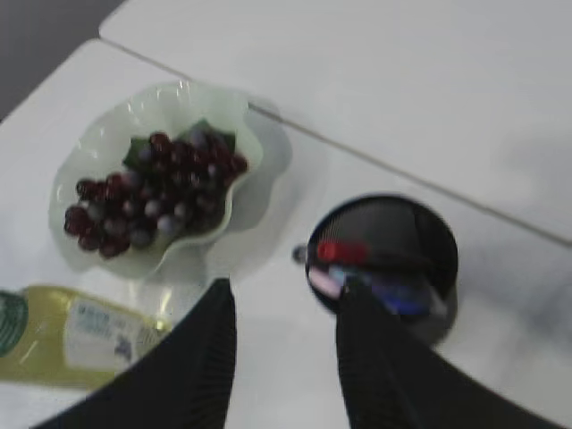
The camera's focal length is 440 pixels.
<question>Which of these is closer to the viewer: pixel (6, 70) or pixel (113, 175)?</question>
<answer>Pixel (113, 175)</answer>
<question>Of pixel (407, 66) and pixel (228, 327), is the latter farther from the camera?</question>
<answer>No</answer>
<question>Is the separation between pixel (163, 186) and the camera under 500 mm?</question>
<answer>Yes</answer>
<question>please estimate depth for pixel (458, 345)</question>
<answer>299 mm</answer>
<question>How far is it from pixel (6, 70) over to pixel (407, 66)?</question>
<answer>915 mm</answer>
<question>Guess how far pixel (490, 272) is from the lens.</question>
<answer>314 mm</answer>
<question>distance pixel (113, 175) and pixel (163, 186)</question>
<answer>45 mm</answer>
